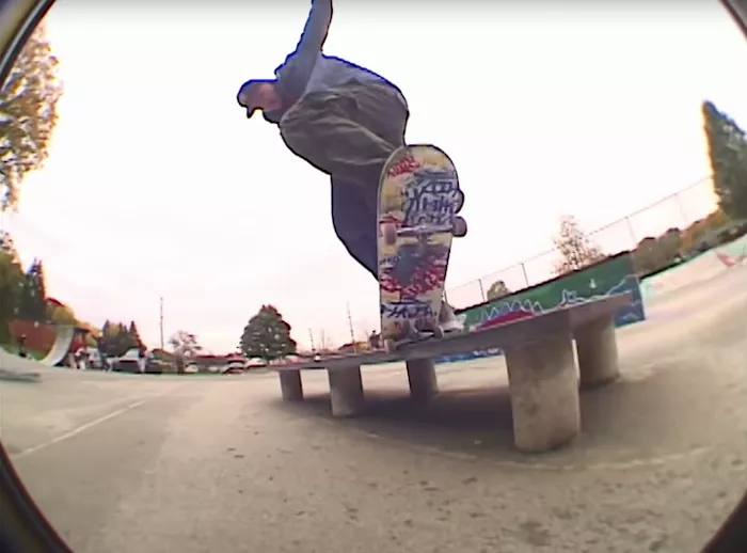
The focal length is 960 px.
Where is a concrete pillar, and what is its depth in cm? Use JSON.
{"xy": [543, 394], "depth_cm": 327.7}
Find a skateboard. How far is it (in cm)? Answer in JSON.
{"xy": [415, 240], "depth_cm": 339.3}
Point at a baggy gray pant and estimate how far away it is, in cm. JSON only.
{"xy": [350, 153], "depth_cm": 345.1}
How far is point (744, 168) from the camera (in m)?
3.25
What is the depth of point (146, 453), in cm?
349.3
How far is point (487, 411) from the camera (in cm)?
341.4
